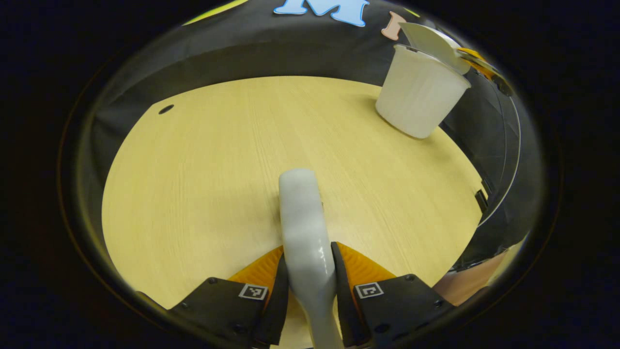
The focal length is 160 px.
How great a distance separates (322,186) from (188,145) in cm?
23.9

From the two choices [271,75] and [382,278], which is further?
[271,75]

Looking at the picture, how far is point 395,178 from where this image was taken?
0.23 m

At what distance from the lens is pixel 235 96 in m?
0.30

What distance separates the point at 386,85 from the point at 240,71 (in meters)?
0.43

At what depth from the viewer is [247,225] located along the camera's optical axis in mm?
156

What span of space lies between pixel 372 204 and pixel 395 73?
0.31m

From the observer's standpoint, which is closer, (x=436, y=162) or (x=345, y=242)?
(x=345, y=242)

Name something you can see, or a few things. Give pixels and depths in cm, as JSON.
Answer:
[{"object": "bin", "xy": [419, 94], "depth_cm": 21.0}, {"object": "broom", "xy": [304, 227], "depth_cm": 11.8}, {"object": "wooden desktop", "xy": [203, 170], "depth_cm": 18.3}]

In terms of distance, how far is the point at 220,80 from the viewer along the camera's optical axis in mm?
341

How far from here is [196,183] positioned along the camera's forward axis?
171mm

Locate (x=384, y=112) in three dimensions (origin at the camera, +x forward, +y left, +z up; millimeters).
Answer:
(316, -181, 180)

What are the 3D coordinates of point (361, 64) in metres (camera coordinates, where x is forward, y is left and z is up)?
(0.439, -0.206, 0.515)

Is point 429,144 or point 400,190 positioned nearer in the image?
point 400,190

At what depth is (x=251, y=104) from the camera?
0.940ft

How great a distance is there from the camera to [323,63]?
0.41m

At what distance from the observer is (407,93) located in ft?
0.76

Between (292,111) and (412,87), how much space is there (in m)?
0.26
